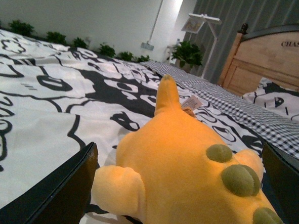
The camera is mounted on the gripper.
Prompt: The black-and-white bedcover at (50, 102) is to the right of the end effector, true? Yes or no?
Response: no

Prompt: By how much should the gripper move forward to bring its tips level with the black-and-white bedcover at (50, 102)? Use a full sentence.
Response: Counting only the direction the gripper points, the black-and-white bedcover at (50, 102) is ahead of the jaw tips by 27.7 centimeters.

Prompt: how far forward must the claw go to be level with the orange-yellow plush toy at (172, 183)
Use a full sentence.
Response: Moving straight along its axis, the tool tip reaches the level of the orange-yellow plush toy at (172, 183) after 2.6 centimeters.

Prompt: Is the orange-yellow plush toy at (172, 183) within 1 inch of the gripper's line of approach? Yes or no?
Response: no

